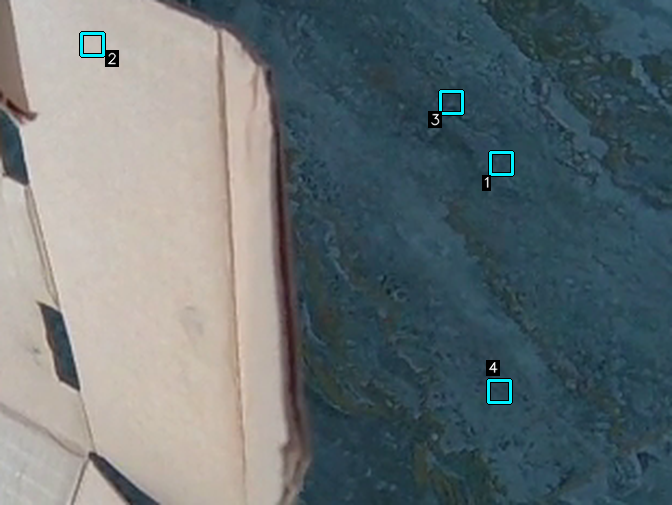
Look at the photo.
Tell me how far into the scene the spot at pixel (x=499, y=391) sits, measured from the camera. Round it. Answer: ~8 inches
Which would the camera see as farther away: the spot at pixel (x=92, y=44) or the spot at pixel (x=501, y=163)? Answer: The spot at pixel (x=501, y=163)
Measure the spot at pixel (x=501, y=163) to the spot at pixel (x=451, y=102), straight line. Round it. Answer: ~1 inch
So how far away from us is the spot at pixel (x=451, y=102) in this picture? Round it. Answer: ~10 inches
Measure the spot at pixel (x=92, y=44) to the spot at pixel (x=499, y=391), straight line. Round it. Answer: ~6 inches
